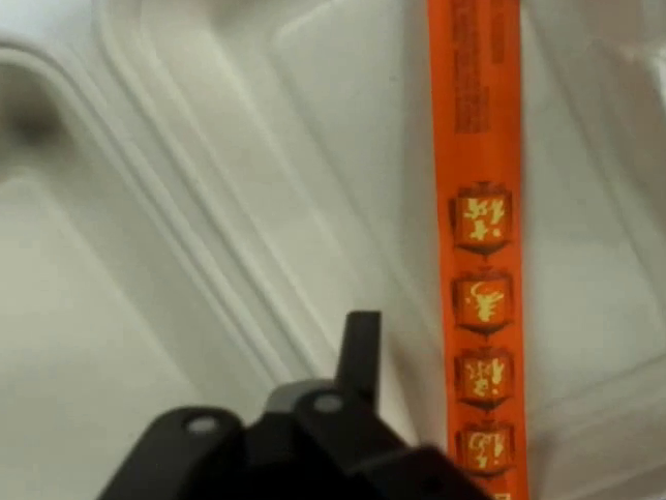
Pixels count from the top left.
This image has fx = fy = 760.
**What's the distance from my viewpoint to pixel x=330, y=440? Use a full sentence.**
Judging by eye, pixel x=330, y=440 is 4.4 in from the camera.

**What's the distance to the orange strip at x=480, y=158 from the camera position? Use a full sentence.**
The distance between the lens and the orange strip at x=480, y=158 is 9.2 in.

**Give an estimate of the distance between pixel x=459, y=266 and the orange strip at x=480, y=158. Use a full sentence.**
The straight-line distance between pixel x=459, y=266 and the orange strip at x=480, y=158 is 1.4 in.

